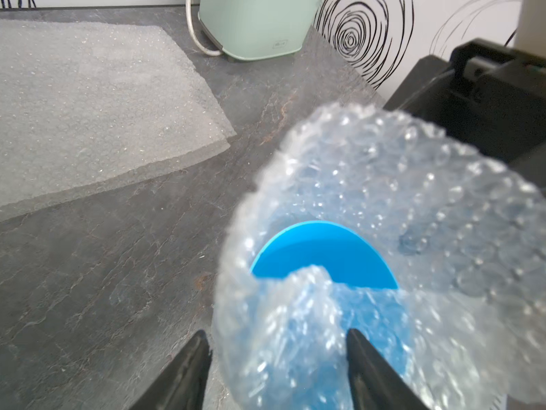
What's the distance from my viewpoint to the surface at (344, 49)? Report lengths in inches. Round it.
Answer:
27 in from the camera.
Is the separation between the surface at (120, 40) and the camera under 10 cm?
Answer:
no
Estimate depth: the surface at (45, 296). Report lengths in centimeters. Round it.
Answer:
Somewhere near 20 cm.
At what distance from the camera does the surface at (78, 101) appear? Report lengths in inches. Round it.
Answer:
The surface at (78, 101) sits about 11 in away.
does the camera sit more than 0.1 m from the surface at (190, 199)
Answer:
yes
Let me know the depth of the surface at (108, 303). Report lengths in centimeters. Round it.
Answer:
22 cm from the camera.
